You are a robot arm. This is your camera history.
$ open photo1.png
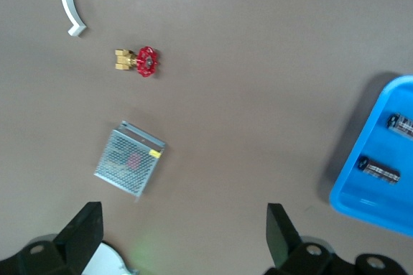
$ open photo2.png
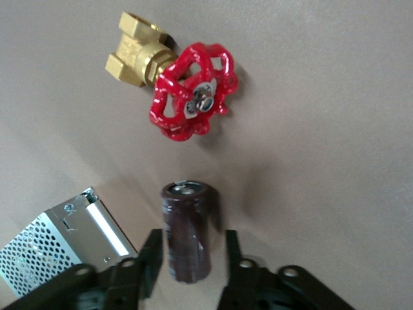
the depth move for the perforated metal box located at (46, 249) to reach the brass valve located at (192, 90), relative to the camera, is closer
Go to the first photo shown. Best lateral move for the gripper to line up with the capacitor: right.
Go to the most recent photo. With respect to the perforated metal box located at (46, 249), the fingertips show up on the right side of the frame.
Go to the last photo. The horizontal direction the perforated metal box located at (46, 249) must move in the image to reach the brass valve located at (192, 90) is right.
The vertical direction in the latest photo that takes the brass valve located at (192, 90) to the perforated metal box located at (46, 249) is down.
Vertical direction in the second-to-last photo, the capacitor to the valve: up.
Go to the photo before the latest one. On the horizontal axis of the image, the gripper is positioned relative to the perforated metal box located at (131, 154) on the right.
